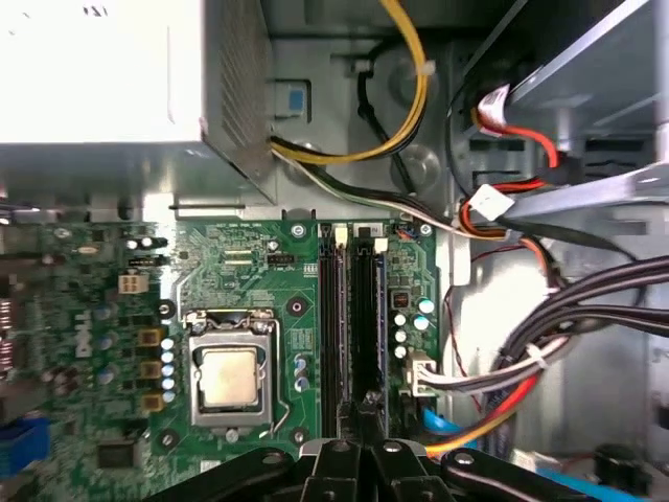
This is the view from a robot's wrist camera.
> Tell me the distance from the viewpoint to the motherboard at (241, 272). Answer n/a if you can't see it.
Roughly 235mm.
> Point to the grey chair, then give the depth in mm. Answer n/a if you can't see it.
n/a
